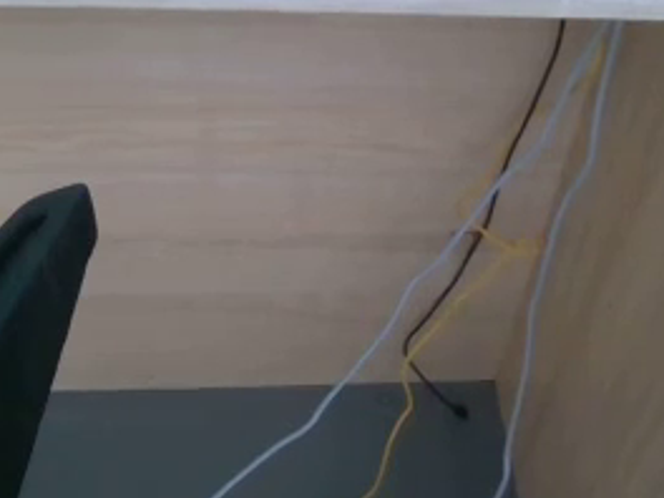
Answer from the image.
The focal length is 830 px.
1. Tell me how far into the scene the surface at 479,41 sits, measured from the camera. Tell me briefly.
That's 82.2 centimetres.
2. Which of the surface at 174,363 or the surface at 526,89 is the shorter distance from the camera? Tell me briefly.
The surface at 526,89 is in front.
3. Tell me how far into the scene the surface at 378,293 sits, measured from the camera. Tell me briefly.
110.0 centimetres from the camera.
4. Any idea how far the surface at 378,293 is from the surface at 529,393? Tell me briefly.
That's roughly 24.2 centimetres.
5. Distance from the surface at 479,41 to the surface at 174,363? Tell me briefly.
Close to 64.1 centimetres.
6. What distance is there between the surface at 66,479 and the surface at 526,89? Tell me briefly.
About 78.9 centimetres, straight-line.
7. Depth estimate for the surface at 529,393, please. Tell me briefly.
It's about 110.2 centimetres away.
